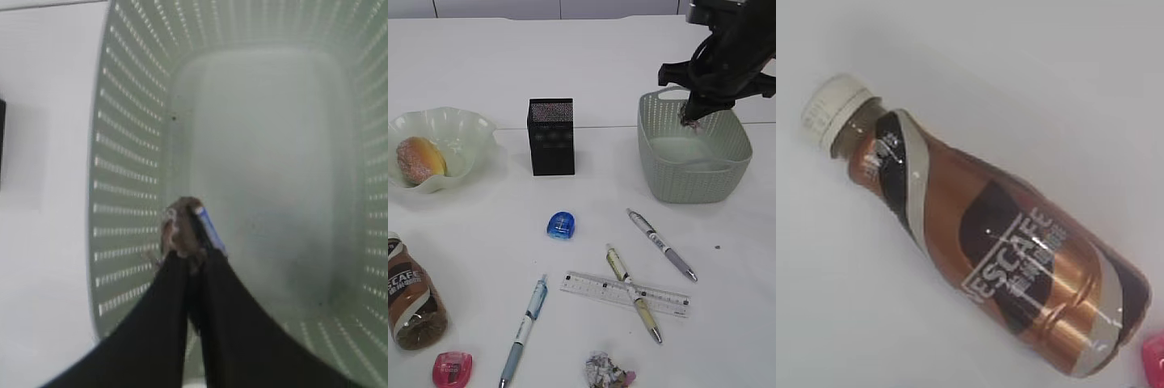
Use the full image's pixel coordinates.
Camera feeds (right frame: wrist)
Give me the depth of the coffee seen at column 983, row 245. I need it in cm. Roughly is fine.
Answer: 28 centimeters or so.
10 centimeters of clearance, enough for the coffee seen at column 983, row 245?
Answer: Yes
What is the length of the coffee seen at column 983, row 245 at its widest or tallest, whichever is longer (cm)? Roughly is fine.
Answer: I make the coffee seen at column 983, row 245 about 16 centimeters.
